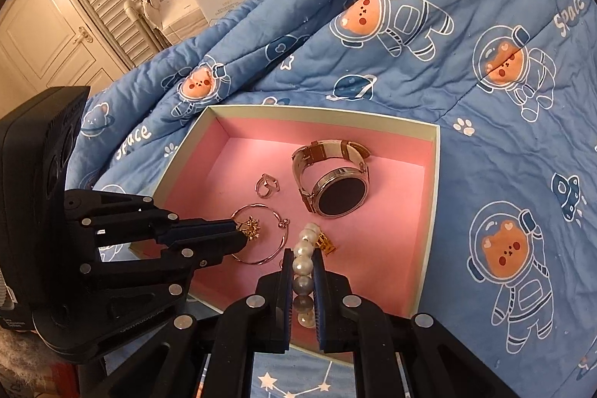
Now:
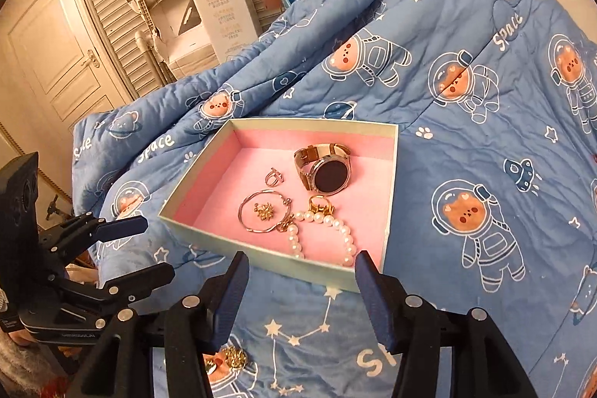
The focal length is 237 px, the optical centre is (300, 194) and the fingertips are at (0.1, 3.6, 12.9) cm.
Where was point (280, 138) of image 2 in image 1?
[275, 129]
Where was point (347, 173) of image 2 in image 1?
[364, 189]
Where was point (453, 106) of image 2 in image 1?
[500, 94]
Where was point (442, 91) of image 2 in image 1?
[488, 72]
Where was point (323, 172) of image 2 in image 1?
[331, 194]
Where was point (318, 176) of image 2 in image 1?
[324, 200]
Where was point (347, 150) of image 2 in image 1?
[365, 151]
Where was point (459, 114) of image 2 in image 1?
[507, 106]
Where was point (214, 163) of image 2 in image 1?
[196, 159]
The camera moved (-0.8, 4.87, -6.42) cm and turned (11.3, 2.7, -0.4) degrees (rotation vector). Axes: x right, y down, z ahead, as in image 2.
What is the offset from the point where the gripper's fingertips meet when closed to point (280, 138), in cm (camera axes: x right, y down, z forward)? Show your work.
In image 1: (275, 129)
Lens distortion: small
Corrected for the turn = (275, 129) rotated by (-11.3, -2.7, 0.4) degrees = (265, 177)
Shift in y = 177 - 138 = 39 px
Pixels from centre = 177 - 194 = -17 px
Depth = (focal length * move down - pixels from centre * move ahead) / shift = (237 * 4.87 - (-17) * (-6.42)) / 39 = (1154.19 - 109.14) / 39 = 1045.05 / 39 = 26.8 cm
Right of the camera ≈ -2.4 cm
Down from the camera ≈ -6.4 cm
Offset = (right, down, depth) - fingertips = (-2.4, -6.4, 26.8) - (0.1, 3.6, 12.9) = (-2.5, -10.0, 13.9) cm
Is that point where the fingertips would close? no
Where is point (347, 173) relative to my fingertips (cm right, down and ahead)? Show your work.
In image 1: (364, 189)
Lens distortion: small
Corrected for the turn = (364, 189) rotated by (-11.3, -2.7, 0.4) degrees = (353, 236)
Shift in y = 236 - 173 = 63 px
Pixels from centre = 236 - 194 = 42 px
Depth = (focal length * move down - pixels from centre * move ahead) / shift = (237 * 4.87 - 42 * (-6.42)) / 63 = (1154.19 - (-269.64)) / 63 = 1423.83 / 63 = 22.6 cm
Right of the camera = (x - centre x) * depth / focal length = (347 - 300) * 22.6 / 237 = 4.5 cm
Down from the camera = (y - centre y) * depth / focal length = (173 - 194) * 22.6 / 237 = -2.0 cm
Offset = (right, down, depth) - fingertips = (4.5, -2.0, 22.6) - (0.1, 3.6, 12.9) = (4.4, -5.6, 9.7) cm
Is that point where the fingertips would close? no
